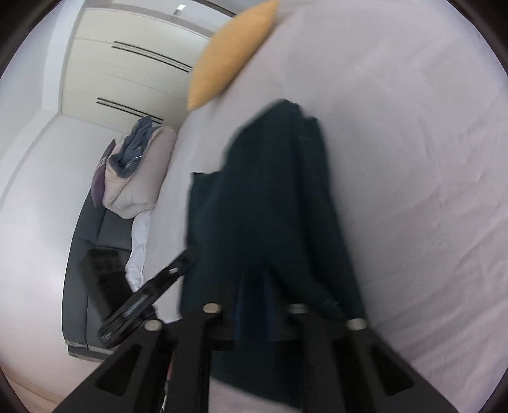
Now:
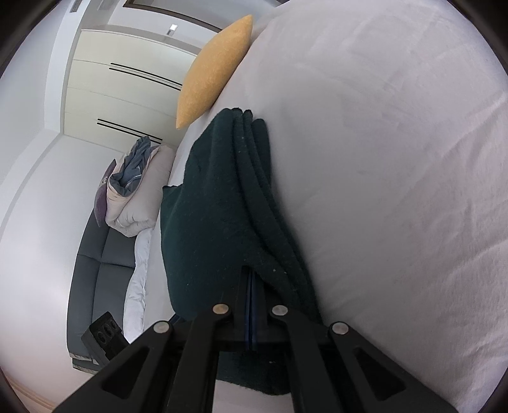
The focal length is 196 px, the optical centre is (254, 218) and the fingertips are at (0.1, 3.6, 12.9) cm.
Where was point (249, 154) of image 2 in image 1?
[313, 157]
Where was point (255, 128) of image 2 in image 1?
[313, 128]
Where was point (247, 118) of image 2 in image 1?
[299, 114]
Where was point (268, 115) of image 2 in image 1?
[318, 113]
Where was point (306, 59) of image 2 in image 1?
[365, 64]
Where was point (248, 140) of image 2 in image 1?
[310, 142]
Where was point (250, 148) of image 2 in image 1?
[314, 151]
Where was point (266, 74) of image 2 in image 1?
[306, 66]
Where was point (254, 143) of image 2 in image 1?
[316, 146]
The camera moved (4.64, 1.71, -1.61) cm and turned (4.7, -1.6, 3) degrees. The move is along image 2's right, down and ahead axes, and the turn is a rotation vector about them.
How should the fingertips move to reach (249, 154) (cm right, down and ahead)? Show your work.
Same point in image 1: (313, 157)
Lens distortion: small
With the camera's turn undone = (313, 157) rotated by (-4.7, 1.6, -3) degrees = (315, 171)
Parallax in x = 315 − 249 = 66 px
Pixels from centre = 315 − 254 = 61 px
Depth = (focal length × move right − pixels from centre × move ahead) ÷ parallax = (196 × 4.64 − 61 × (-1.61)) ÷ 66 = (909.44 − (-98.21)) ÷ 66 = 1007.65 ÷ 66 = 15.3 cm
Right of the camera ≈ -0.4 cm
Down from the camera ≈ -5.2 cm
Offset = (right, down, depth) − fingertips = (-0.4, -5.2, 15.3) − (0.1, 3.6, 12.9) = (-0.5, -8.8, 2.4) cm
Is that point where the fingertips would close? no
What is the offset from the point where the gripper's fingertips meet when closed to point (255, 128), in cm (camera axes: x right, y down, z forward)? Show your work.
Same point in image 1: (313, 128)
Lens distortion: too large to triangulate
Estimated depth ≈ 16.7 cm
Right of the camera ≈ 0.1 cm
Down from the camera ≈ -8.3 cm
Offset = (right, down, depth) − fingertips = (0.1, -8.3, 16.7) − (0.1, 3.6, 12.9) = (0.0, -11.9, 3.8) cm
Is that point where the fingertips would close? no
